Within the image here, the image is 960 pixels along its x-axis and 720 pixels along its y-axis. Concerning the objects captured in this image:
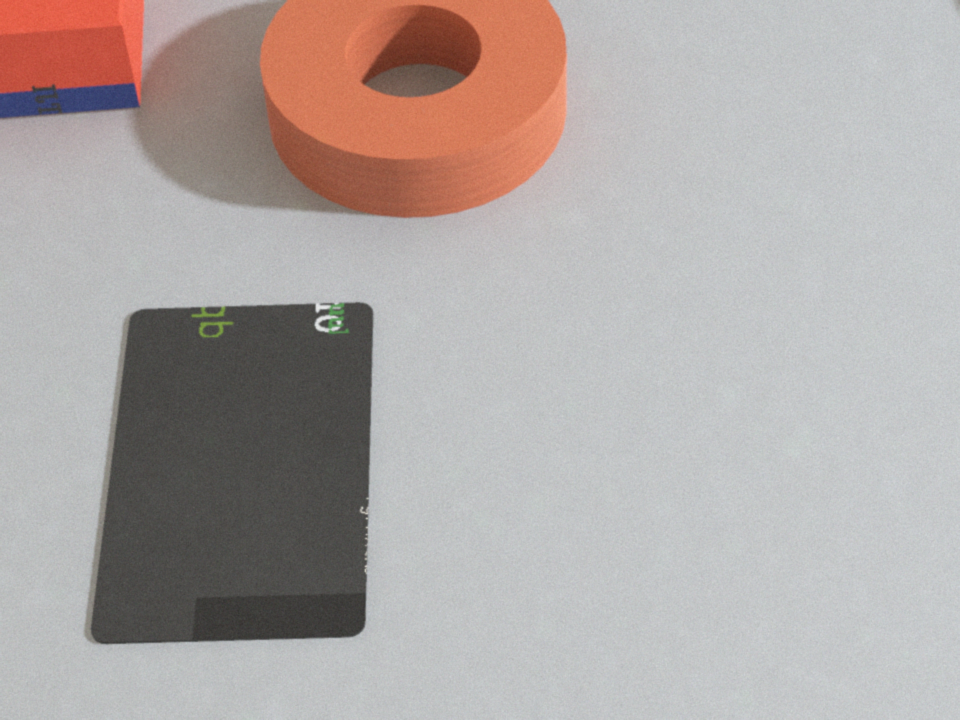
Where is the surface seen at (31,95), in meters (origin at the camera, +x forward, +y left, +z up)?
(0.489, 0.107, 0.063)

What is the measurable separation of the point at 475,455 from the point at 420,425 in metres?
0.014

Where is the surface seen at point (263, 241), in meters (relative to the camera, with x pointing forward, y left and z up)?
(0.467, 0.049, 0.027)

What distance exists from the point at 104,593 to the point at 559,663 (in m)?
0.092

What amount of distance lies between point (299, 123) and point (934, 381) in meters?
0.152

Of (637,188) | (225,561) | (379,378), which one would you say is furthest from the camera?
(637,188)

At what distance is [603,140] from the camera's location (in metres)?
0.484

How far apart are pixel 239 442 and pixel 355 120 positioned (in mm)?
82

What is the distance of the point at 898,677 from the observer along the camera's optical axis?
0.390m

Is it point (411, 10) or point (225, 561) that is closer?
point (225, 561)

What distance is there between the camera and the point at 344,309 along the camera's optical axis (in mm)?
452

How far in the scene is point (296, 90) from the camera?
47.0cm

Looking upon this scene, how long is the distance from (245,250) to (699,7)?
13.4 cm

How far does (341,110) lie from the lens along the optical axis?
0.466 metres

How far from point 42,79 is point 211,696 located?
0.170m

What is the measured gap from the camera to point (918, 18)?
0.508m

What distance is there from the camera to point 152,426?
433 millimetres

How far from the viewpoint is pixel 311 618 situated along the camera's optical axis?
1.316ft

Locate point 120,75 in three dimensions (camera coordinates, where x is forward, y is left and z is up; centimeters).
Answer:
(48.6, 8.6, 6.8)

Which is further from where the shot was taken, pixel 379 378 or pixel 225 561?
pixel 379 378

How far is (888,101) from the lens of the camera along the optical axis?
0.489 metres

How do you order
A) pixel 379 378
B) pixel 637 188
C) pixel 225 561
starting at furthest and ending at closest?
pixel 637 188 → pixel 379 378 → pixel 225 561
